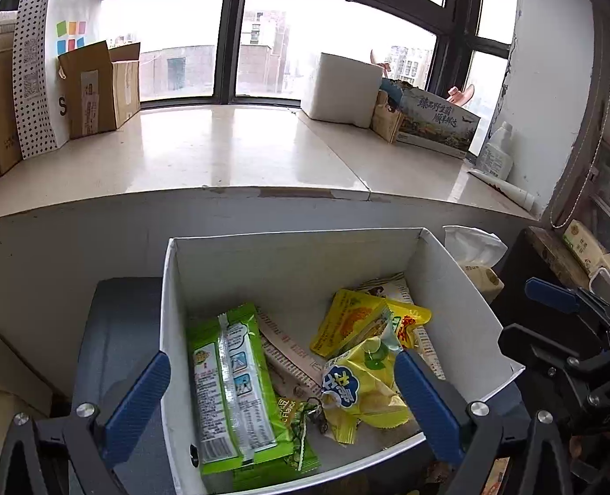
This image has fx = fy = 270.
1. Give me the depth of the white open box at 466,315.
25.0 cm
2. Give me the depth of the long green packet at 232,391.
19.1 cm
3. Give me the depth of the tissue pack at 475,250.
31.8 cm
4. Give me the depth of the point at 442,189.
42.7 cm
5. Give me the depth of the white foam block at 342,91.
58.1 cm
